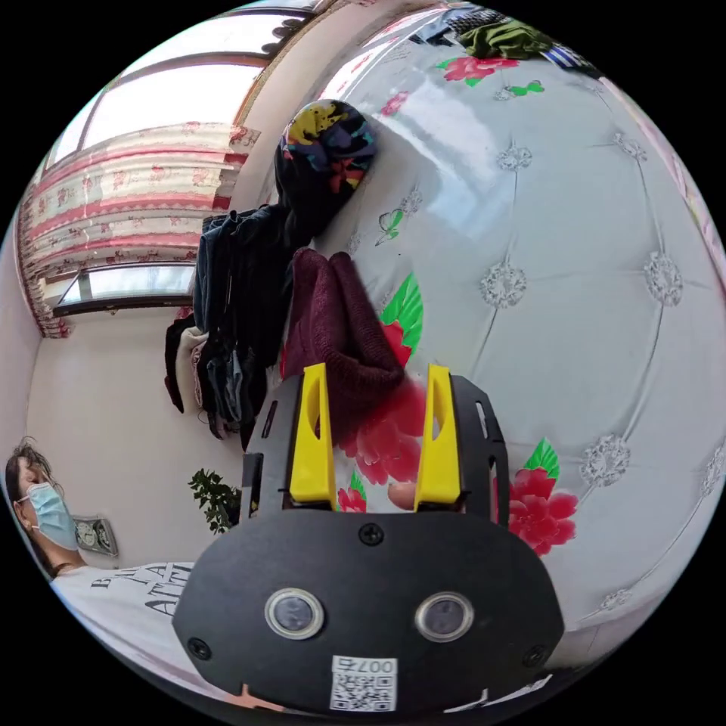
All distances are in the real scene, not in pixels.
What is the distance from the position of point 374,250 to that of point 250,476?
0.781 ft

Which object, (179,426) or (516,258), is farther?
(179,426)

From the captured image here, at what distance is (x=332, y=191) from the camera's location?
0.25 metres

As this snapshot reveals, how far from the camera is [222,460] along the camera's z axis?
1195 mm

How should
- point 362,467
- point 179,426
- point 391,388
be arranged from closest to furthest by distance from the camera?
point 391,388 < point 362,467 < point 179,426

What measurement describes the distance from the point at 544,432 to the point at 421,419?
0.10 m

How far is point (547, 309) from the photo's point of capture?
0.09 metres

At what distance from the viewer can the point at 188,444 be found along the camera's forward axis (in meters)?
1.14

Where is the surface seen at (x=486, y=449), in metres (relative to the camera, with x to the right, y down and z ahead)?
(0.046, 0.029, 0.069)

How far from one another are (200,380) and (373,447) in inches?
28.43

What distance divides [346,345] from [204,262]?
47.3 centimetres

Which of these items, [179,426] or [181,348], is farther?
[179,426]

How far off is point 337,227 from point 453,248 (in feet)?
0.74

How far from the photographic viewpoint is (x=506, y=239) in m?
0.11

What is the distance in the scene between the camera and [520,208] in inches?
3.65

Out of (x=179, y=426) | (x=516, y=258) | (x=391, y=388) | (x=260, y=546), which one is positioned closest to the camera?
(x=260, y=546)

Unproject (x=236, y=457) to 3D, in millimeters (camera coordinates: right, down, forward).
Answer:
(-889, 603, 1252)

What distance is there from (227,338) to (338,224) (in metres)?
0.41

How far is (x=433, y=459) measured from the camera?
0.225 ft

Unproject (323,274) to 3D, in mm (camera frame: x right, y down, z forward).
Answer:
(-47, -110, 226)

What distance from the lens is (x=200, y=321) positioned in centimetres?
49.4

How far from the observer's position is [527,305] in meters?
0.10

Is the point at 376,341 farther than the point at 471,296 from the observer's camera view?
Yes
